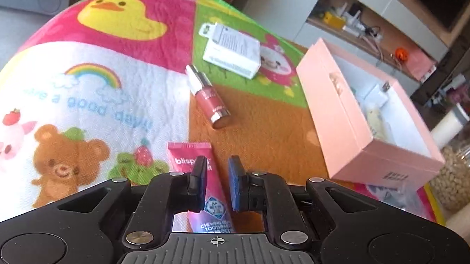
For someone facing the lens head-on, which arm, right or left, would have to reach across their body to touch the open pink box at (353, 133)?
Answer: right
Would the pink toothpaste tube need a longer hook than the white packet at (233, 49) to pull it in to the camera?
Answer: no
